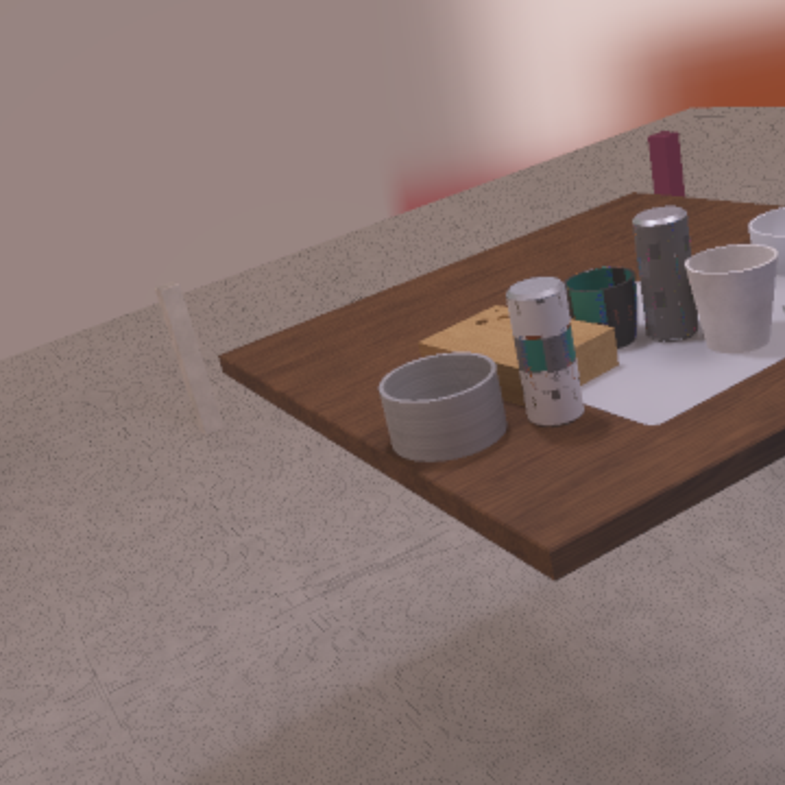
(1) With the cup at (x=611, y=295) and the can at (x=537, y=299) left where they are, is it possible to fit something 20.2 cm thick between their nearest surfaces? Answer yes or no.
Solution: No
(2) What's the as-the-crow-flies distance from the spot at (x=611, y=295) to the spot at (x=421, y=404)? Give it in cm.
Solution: 26.9
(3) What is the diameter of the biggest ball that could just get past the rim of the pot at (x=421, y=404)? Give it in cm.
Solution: 10.5
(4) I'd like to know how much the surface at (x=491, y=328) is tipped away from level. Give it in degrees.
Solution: 1
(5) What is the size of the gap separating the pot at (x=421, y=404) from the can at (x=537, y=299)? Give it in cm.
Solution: 2.1
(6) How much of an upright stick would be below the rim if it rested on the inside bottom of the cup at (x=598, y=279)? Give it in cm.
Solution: 6.5
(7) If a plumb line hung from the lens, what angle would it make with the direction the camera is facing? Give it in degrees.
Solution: 67
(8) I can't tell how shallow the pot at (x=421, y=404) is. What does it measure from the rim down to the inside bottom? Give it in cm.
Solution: 5.7
